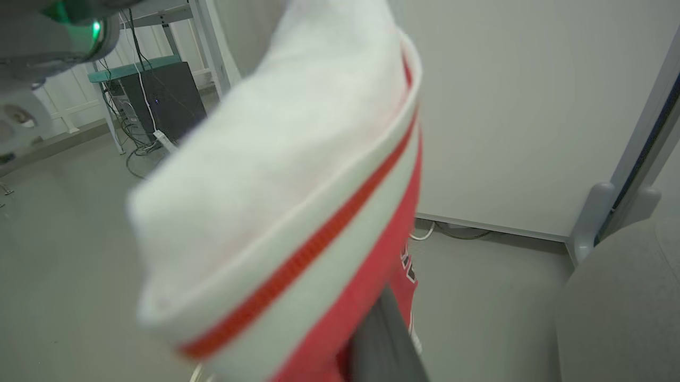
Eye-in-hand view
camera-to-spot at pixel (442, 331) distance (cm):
54.7
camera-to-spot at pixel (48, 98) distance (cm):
180.2
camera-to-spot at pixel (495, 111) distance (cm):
53.3
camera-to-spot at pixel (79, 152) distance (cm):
182.6
